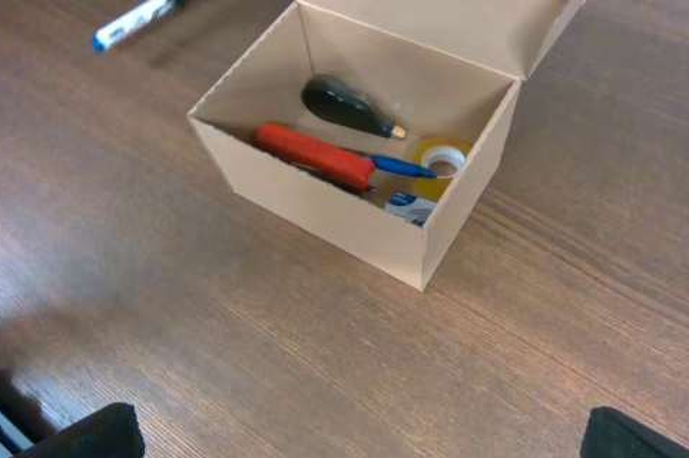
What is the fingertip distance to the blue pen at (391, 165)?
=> 30.7 cm.
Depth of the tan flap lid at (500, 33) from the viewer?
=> 34.1 cm.
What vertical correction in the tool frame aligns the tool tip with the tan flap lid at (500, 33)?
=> 7.9 cm up.
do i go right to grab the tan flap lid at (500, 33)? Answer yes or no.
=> Yes.
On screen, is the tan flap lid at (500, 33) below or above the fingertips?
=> Above.
